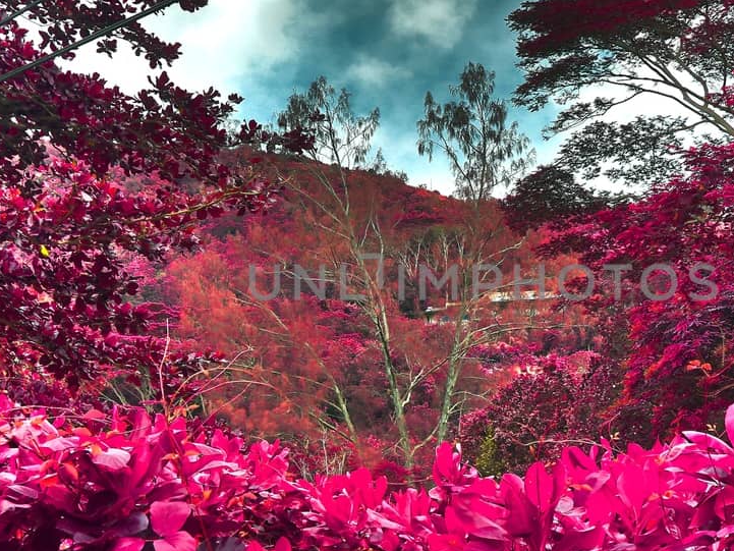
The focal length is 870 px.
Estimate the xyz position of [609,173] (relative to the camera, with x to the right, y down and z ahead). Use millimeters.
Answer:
(3320, -1389, 11573)

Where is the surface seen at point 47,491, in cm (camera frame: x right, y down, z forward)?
(-45, 31, 132)

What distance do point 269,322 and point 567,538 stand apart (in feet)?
35.4

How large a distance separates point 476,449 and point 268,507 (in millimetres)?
9074

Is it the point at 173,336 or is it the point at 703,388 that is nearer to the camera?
the point at 703,388

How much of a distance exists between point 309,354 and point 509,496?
10.2 m

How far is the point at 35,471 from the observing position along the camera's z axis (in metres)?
1.36

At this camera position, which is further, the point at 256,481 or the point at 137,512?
the point at 256,481

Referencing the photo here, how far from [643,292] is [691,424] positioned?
228cm

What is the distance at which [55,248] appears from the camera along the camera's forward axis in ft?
15.4

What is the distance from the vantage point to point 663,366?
7956 mm

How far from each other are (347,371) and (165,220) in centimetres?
730

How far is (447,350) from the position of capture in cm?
1136

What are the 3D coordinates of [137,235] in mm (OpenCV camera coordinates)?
(-1185, -209, 4807)

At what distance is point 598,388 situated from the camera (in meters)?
9.85

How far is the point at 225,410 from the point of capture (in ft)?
33.8

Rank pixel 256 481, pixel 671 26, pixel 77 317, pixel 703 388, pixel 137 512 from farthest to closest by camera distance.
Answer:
pixel 671 26 > pixel 703 388 > pixel 77 317 > pixel 256 481 > pixel 137 512

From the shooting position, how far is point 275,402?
1154cm

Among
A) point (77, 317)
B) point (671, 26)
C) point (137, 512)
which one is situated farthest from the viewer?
point (671, 26)

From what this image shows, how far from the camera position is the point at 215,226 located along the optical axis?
1434 cm

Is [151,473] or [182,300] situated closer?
[151,473]

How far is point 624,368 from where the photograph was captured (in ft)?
31.6

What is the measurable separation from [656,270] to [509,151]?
3277 mm
